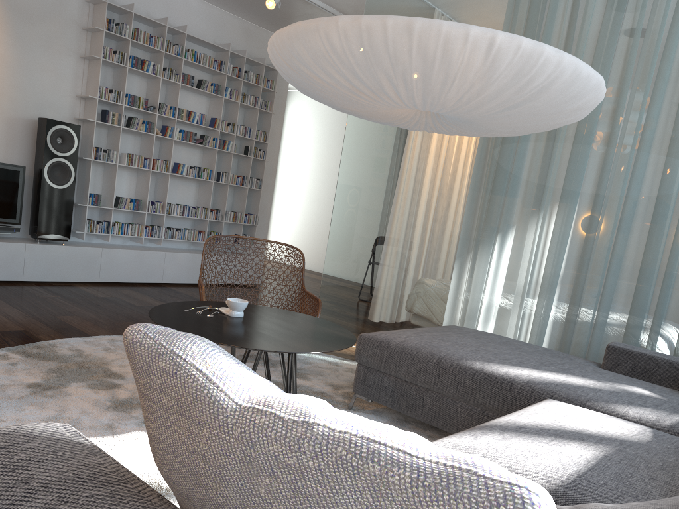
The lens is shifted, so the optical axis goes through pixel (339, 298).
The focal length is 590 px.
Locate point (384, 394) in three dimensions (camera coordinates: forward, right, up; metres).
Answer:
(2.82, 0.22, -0.46)

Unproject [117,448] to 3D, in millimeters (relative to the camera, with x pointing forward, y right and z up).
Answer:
(2127, -805, -544)

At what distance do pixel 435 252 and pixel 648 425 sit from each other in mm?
2059

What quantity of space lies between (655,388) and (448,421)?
3.04 ft

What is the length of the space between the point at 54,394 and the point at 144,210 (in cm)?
334

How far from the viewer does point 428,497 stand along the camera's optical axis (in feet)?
1.28

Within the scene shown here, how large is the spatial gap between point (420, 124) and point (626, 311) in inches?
60.1

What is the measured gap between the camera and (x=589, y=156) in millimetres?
3308

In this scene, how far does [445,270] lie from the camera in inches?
154

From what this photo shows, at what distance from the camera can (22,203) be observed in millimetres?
4931

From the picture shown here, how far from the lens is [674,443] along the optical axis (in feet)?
6.00

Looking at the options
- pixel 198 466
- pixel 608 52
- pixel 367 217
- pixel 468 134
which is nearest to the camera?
pixel 198 466

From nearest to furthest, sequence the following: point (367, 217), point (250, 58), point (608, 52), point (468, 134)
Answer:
point (468, 134)
point (608, 52)
point (367, 217)
point (250, 58)

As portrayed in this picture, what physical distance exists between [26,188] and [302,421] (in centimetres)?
526

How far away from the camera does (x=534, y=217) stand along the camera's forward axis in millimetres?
3518

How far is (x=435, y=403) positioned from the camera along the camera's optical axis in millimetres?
2640

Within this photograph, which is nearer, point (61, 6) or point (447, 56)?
point (447, 56)

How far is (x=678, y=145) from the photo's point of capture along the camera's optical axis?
303 centimetres

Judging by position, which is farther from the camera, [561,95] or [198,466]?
[561,95]

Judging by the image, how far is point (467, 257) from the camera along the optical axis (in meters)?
3.80

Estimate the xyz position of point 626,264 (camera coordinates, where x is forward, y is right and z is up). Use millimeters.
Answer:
(3188, 1563, 184)

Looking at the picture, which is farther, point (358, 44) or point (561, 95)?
point (561, 95)

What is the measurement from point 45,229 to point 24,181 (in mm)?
405
